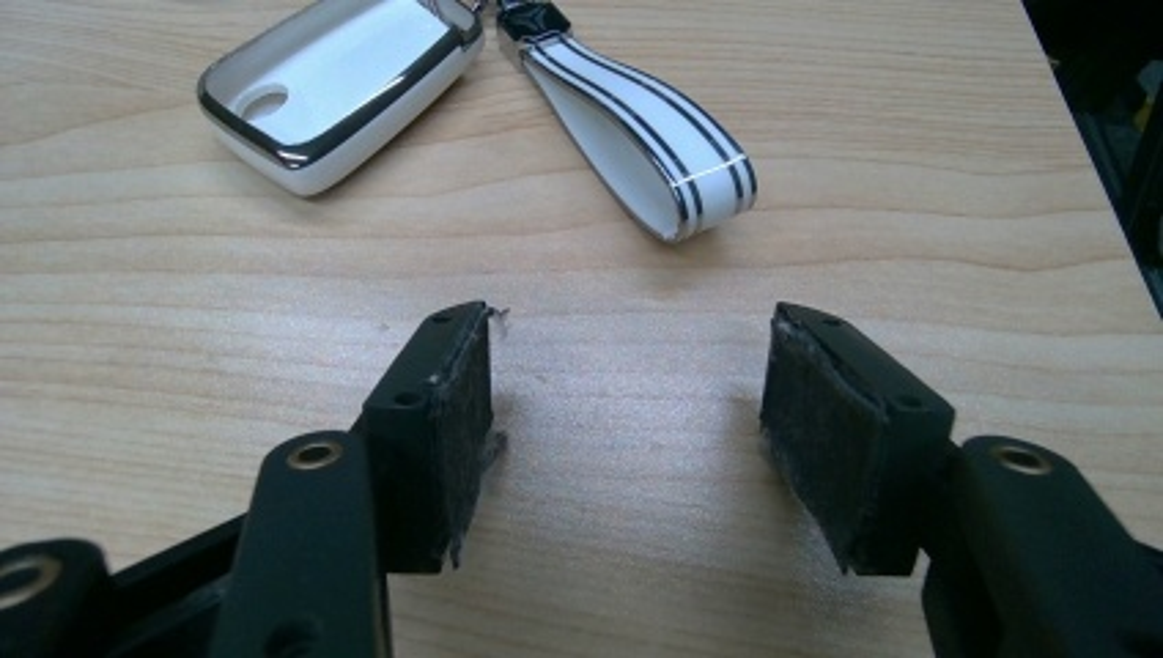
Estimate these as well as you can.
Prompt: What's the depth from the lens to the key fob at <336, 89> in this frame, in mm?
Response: 132 mm

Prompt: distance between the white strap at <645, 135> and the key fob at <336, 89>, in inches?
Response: 2.8 in

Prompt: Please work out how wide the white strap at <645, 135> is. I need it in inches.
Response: 0.9 in

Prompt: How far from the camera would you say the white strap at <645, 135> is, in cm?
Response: 11.8 cm

